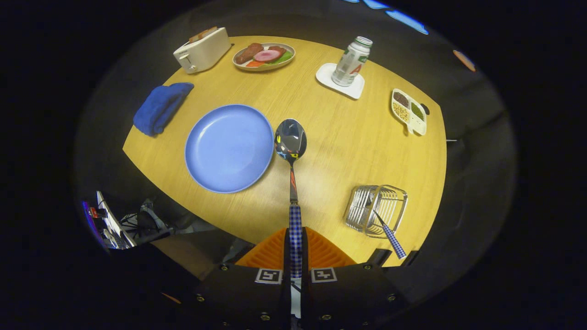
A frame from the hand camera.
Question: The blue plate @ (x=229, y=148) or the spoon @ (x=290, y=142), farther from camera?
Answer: The blue plate

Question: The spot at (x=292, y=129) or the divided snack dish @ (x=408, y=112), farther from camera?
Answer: The divided snack dish @ (x=408, y=112)

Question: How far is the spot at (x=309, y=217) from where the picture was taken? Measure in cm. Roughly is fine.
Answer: 29cm

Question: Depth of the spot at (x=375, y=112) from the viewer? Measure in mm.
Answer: 340mm

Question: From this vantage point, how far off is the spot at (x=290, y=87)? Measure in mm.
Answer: 336mm

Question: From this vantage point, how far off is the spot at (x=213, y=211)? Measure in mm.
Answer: 275mm

